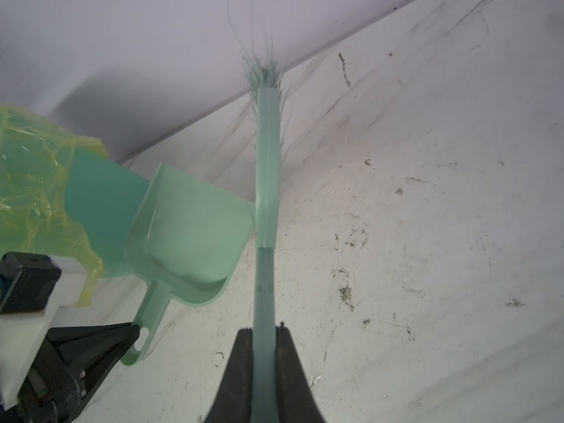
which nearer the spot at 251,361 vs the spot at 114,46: the spot at 251,361
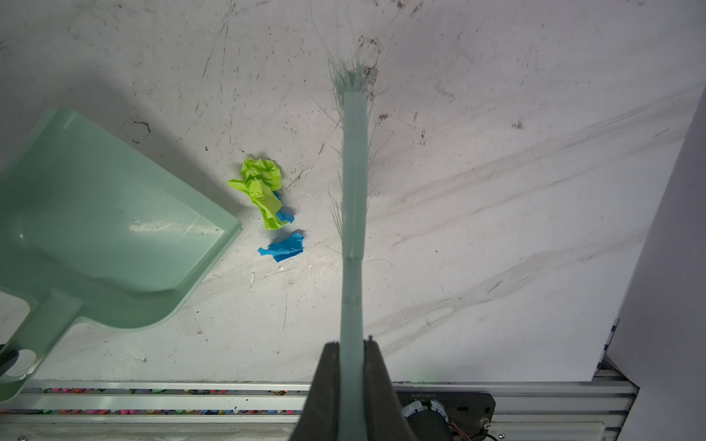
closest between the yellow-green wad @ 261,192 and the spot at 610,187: the yellow-green wad @ 261,192
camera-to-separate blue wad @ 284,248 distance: 0.25 m
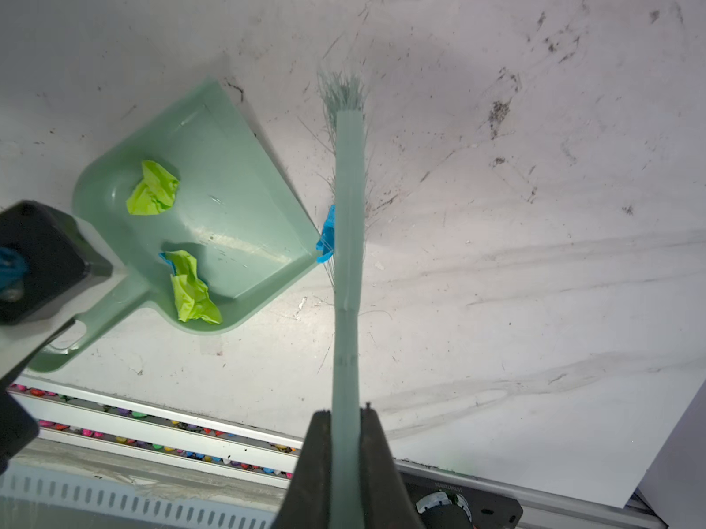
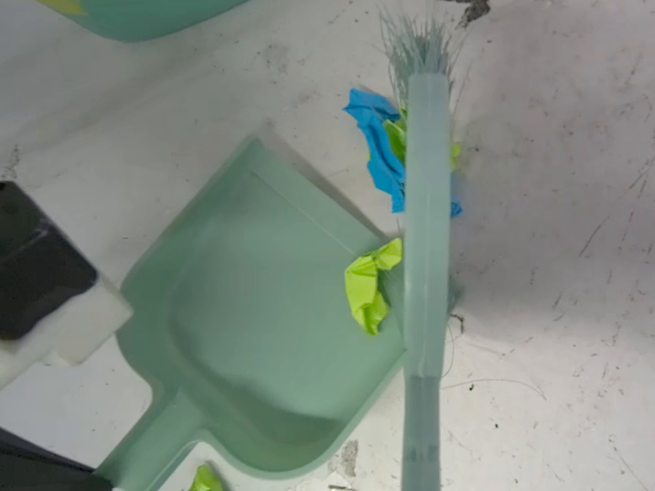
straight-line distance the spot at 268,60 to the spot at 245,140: 0.05 m
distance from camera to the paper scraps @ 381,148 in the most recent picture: 0.25 m
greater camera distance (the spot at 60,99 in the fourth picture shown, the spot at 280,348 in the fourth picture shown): the spot at 60,99 in the fourth picture shown
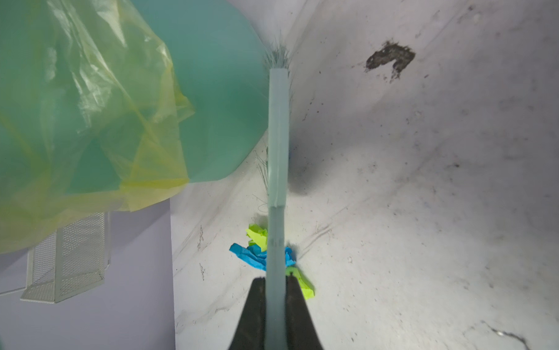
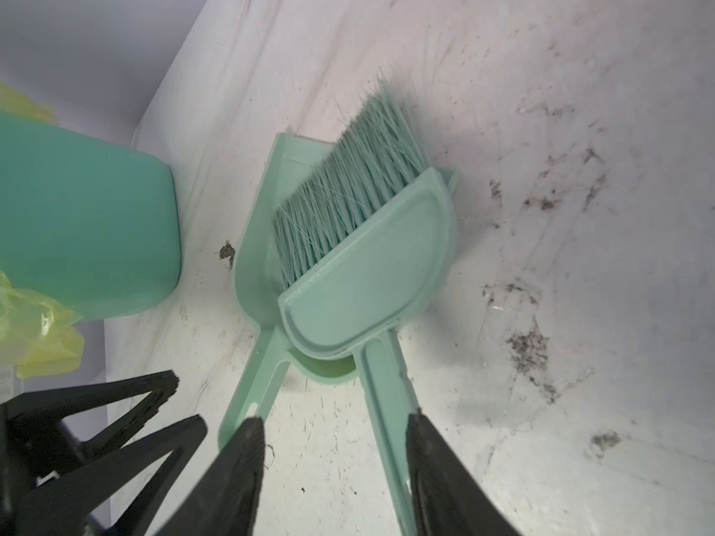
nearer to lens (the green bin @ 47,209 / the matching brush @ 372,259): the matching brush
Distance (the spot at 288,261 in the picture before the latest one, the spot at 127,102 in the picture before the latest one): 0.18 m
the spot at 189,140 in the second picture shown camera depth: 0.23 m
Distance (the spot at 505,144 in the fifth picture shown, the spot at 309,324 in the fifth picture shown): 0.13 m
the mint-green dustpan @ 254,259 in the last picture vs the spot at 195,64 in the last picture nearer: the mint-green dustpan @ 254,259 in the last picture
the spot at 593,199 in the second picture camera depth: 0.27 m
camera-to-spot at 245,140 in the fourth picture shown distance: 0.30 m
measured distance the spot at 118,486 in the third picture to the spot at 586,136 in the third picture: 0.53 m
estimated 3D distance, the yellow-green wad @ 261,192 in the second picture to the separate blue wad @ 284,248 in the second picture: 0.06 m
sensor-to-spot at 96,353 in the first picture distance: 0.21 m
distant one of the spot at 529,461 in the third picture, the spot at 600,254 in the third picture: the spot at 529,461 in the third picture
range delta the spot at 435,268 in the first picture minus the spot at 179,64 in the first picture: -0.14 m
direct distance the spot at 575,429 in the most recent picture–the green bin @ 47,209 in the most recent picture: 0.41 m
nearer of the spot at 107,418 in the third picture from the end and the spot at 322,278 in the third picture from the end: the spot at 322,278 in the third picture from the end
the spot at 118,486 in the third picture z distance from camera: 0.29 m
